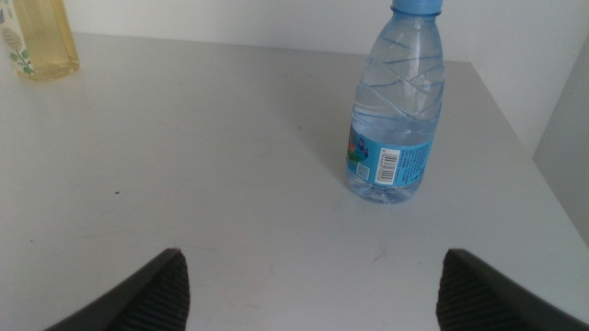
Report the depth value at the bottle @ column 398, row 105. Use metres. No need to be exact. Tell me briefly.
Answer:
Roughly 0.28 m.
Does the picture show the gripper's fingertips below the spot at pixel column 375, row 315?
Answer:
No.
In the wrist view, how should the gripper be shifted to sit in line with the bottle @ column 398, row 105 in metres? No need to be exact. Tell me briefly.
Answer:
Jog 0.06 m right and 0.01 m up.
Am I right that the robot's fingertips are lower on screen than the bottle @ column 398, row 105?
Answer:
Yes.
